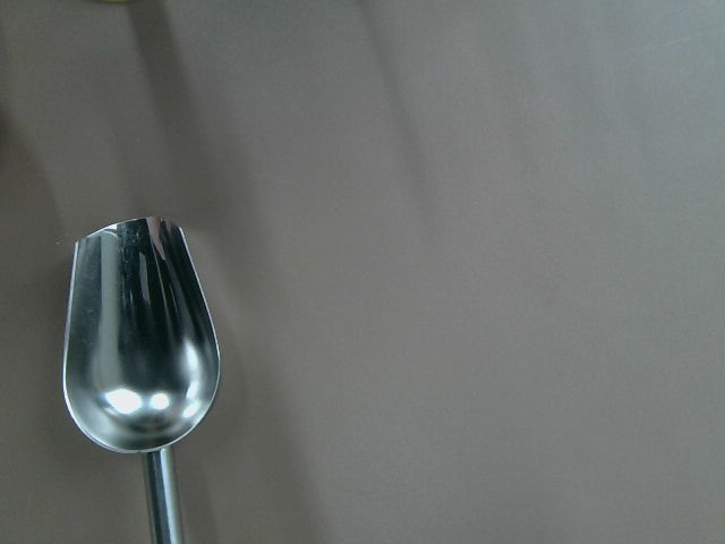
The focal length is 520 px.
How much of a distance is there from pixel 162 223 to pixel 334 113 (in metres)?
0.139

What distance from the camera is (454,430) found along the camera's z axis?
0.367 m

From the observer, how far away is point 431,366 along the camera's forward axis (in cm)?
36.6

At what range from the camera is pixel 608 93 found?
35.9 cm

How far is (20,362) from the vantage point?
1.195 ft

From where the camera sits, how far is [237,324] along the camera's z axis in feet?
1.194

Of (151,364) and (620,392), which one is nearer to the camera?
(151,364)

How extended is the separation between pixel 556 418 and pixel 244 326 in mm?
228

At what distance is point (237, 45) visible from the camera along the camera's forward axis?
0.357m

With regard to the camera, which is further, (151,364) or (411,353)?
(411,353)

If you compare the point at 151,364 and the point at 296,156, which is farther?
the point at 296,156

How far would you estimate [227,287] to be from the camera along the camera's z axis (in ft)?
1.191

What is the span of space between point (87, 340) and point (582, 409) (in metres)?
0.335

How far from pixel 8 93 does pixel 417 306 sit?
316mm

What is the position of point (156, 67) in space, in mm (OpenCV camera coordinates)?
(-141, -138, 357)

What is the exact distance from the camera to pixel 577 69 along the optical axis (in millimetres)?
358

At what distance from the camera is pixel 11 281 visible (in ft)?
1.188

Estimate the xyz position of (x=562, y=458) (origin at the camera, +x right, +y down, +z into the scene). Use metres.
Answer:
(0.140, 0.132, 0.368)

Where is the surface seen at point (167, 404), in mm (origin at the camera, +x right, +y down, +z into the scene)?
(-123, 83, 326)

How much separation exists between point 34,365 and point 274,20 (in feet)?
0.952

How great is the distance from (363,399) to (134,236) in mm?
191
